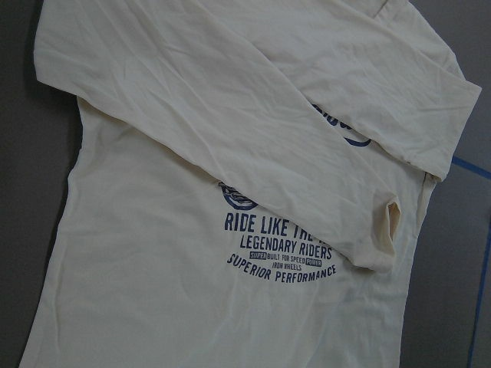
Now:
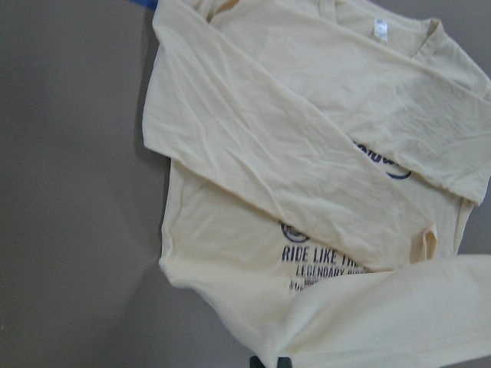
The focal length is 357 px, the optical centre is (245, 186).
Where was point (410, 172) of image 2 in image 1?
[369, 141]
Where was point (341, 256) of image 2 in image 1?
[292, 227]
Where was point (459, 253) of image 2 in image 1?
[422, 230]
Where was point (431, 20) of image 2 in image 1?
out of view
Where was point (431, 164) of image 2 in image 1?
[392, 133]
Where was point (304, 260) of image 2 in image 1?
[251, 230]
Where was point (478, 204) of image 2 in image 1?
[441, 180]
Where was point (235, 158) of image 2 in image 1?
[165, 103]
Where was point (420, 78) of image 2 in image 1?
[379, 40]
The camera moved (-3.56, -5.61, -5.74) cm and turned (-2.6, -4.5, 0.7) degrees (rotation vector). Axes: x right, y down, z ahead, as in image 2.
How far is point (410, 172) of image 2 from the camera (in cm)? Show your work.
Same point in image 1: (369, 141)
Lens distortion: small
Without the rotation = (369, 141) rotated by (2.6, 4.5, -0.7) degrees = (402, 121)
Parallax in y = 121 - 172 = -51 px
Pixels from centre = 121 - 186 = -65 px
Depth = (focal length * move down - pixels from centre * move ahead) / parallax = (357 * (-5.61) - (-65) * (-5.74)) / (-51) = (-2002.77 - 373.1) / (-51) = -2375.87 / (-51) = 46.6 cm
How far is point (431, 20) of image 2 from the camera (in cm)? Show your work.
Same point in image 1: out of view, so can't triangulate
Estimated depth ≈ 47.5 cm
